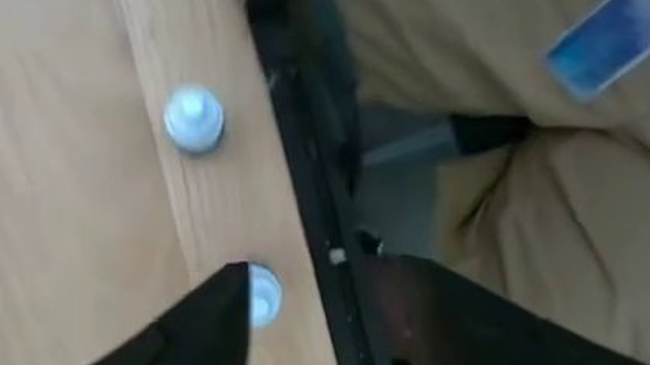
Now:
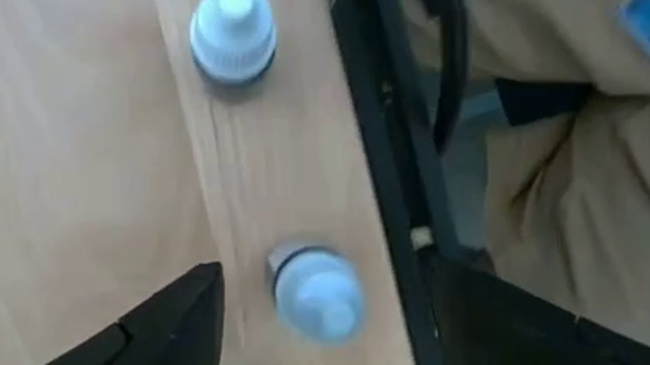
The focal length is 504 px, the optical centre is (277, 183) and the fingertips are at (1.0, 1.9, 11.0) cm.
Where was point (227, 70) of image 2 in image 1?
[190, 143]
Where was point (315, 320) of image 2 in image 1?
[259, 318]
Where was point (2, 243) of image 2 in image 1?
[31, 262]
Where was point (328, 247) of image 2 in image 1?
[266, 264]
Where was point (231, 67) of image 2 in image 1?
[193, 141]
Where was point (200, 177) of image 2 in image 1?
[175, 216]
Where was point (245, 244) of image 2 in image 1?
[207, 264]
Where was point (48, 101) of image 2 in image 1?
[64, 157]
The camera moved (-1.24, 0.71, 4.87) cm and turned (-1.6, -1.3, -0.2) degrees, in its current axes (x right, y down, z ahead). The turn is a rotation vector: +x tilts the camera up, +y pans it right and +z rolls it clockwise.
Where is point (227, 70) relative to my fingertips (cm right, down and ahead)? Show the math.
Match in image 1: (190, 143)
Lens distortion: small
With the camera's turn undone = (190, 143) rotated by (1.6, 1.3, 0.2) degrees = (202, 129)
Parallax in y = 129 - 70 = 59 px
Pixels from centre = 129 - 183 = -54 px
Depth = (focal length * move down - pixels from centre * move ahead) / parallax = (504 * 0.71 - (-54) * 4.87) / 59 = (357.84 - (-262.98)) / 59 = 620.82 / 59 = 10.5 cm
Right of the camera = (x - centre x) * depth / focal length = (227 - 277) * 10.5 / 504 = -1.0 cm
Down from the camera = (y - centre y) * depth / focal length = (70 - 183) * 10.5 / 504 = -2.4 cm
Offset = (right, down, depth) - fingertips = (-1.0, -2.4, 10.5) - (1.0, 1.9, 11.0) = (-2.0, -4.3, -0.5) cm
Between the fingers? no
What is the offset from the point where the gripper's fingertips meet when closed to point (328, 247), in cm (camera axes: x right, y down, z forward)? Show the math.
Match in image 1: (266, 264)
Lens distortion: small
With the camera's turn undone = (266, 264) rotated by (1.6, 1.3, 0.2) degrees = (277, 250)
Parallax in x = 277 - 328 = -51 px
Pixels from centre = 277 - 277 = 0 px
Depth = (focal length * move right - pixels from centre * move ahead) / parallax = (504 * (-1.24) - 0 * 4.87) / (-51) = (-624.96 - 0) / (-51) = -624.96 / (-51) = 12.3 cm
Right of the camera = (x - centre x) * depth / focal length = (328 - 277) * 12.3 / 504 = 1.2 cm
Down from the camera = (y - centre y) * depth / focal length = (247 - 183) * 12.3 / 504 = 1.6 cm
Offset = (right, down, depth) - fingertips = (1.2, 1.6, 12.3) - (1.0, 1.9, 11.0) = (0.2, -0.3, 1.3) cm
Between the fingers? maybe
